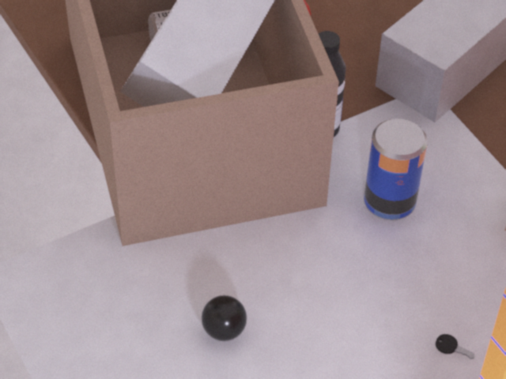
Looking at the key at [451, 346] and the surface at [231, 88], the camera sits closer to the key at [451, 346].
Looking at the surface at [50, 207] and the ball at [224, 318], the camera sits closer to the ball at [224, 318].
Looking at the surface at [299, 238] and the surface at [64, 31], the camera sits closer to the surface at [299, 238].
